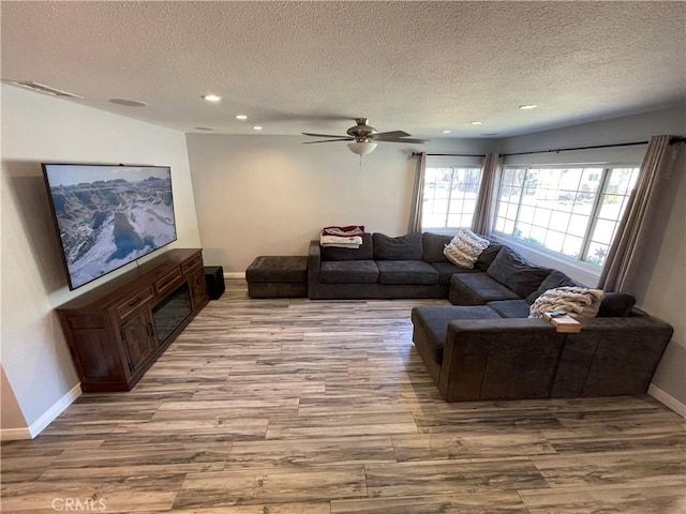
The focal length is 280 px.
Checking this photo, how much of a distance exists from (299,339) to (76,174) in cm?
239

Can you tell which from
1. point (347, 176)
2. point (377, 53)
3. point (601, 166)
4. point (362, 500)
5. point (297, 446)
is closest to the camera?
point (377, 53)

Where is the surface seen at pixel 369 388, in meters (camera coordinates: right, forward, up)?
(0.23, 2.41, -1.14)

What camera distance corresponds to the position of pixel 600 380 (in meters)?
2.26

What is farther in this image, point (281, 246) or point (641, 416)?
point (281, 246)

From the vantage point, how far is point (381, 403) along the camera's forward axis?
2254 millimetres

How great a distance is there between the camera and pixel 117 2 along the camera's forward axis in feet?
3.00

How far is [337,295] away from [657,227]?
333 cm

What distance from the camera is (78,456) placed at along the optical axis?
1.81 meters

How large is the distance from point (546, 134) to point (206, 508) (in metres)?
5.04

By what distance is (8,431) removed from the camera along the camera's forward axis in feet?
6.24

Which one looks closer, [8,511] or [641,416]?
[8,511]

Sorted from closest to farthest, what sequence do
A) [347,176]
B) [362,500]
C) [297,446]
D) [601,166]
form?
[362,500]
[297,446]
[601,166]
[347,176]

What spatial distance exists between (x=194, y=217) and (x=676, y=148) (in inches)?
218

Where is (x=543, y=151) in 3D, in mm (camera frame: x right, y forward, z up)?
(2663, 3668, 1399)

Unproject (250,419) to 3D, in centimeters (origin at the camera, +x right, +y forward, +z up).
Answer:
(-70, 209, -123)

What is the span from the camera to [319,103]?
221 cm

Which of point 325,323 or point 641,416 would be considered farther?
point 325,323

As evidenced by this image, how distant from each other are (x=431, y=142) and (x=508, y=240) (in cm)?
204

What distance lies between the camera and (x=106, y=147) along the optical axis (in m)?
2.60

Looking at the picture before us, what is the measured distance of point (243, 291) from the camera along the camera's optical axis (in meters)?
4.34

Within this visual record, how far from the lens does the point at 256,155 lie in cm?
442

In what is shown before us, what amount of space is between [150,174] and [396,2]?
3.07 m
